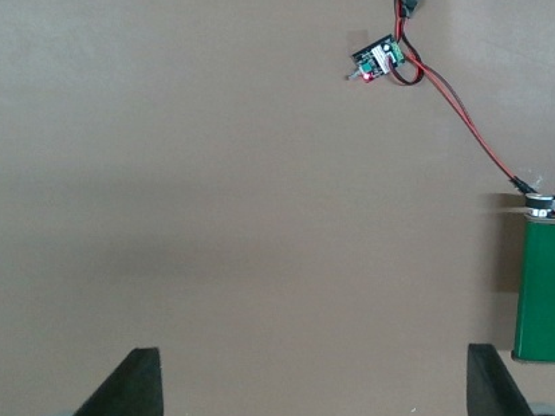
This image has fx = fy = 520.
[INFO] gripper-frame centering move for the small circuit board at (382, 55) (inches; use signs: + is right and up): (1.8, 5.6)
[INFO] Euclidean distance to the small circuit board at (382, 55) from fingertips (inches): 17.4
